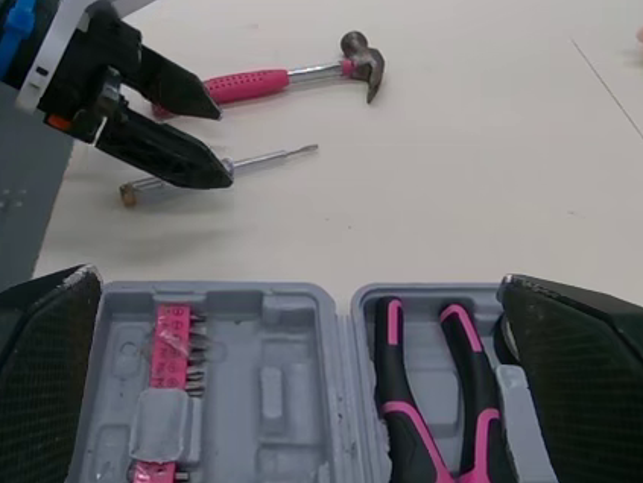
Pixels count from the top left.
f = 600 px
Prompt: Depth to the spot at pixel (x=321, y=271), please. Roughly is fine.
Response: ~322 millimeters.

Prompt: How far back from the lens is the spot at pixel (x=403, y=224)? Roughly is fine.
Response: ~353 millimeters.

Prompt: Estimate how far from the lens the spot at pixel (x=234, y=345) is. Roughly is fine.
Response: ~279 millimeters.

Prompt: How far does the spot at pixel (x=412, y=389) lie from the point of view of this shot? Roughly is fine.
Response: ~269 millimeters.

Prompt: Depth estimate for the spot at pixel (x=385, y=93), please. Roughly is fine.
Response: ~444 millimeters.

Prompt: Which is nearer in depth, the spot at pixel (x=467, y=189) or the spot at pixel (x=544, y=347)?
Response: The spot at pixel (x=544, y=347).

